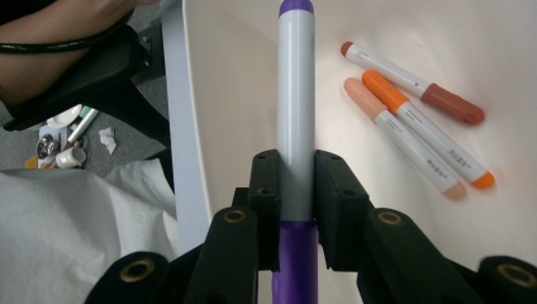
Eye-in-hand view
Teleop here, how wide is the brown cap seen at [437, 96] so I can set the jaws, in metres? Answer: 0.015
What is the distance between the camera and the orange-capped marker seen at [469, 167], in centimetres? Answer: 20.6
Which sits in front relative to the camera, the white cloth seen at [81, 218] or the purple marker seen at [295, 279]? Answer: purple marker
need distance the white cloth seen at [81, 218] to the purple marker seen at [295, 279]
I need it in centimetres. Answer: 36.8
